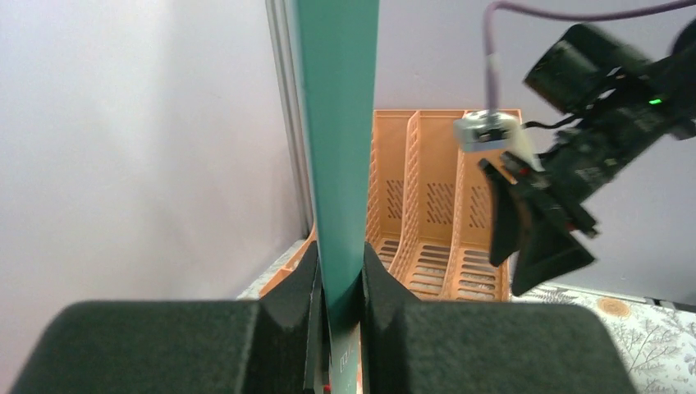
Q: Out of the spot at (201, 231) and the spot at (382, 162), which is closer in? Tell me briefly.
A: Looks like the spot at (201, 231).
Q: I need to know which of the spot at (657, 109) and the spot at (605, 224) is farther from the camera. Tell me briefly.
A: That's the spot at (605, 224).
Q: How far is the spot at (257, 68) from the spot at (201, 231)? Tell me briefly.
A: Around 303 mm, point to point.
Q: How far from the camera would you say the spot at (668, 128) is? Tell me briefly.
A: Somewhere near 273 mm.
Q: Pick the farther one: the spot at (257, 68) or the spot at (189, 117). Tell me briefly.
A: The spot at (257, 68) sits farther back.
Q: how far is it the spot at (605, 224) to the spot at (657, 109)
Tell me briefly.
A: approx 378 mm
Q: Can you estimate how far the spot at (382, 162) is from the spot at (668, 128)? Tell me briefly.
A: They're about 419 mm apart.
